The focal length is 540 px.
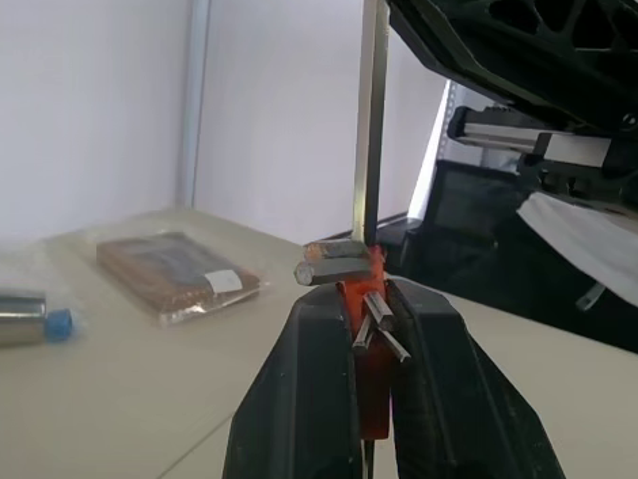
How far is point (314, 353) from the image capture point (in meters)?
0.070

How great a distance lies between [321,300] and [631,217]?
89 mm

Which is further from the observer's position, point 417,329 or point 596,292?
point 596,292

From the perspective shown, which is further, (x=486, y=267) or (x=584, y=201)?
(x=486, y=267)

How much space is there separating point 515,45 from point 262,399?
7.6 centimetres

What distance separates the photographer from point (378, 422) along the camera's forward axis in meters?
0.082

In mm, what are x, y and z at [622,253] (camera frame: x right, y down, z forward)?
(410, 19, 725)

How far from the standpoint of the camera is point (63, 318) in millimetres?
463

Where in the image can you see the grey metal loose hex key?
(368, 91)

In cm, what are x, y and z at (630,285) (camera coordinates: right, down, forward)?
(41.9, 6.2, 71.9)

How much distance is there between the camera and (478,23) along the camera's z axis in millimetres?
92

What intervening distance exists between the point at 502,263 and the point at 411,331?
81.2 cm

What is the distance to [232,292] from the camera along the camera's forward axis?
0.578m

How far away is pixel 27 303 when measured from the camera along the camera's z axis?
1.446ft

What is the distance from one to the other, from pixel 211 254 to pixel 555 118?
55.4cm

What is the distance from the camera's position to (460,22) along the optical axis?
9.1 cm

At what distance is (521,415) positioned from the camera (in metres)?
0.065

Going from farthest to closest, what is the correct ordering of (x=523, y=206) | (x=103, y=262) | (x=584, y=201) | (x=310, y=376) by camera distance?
(x=523, y=206), (x=103, y=262), (x=584, y=201), (x=310, y=376)
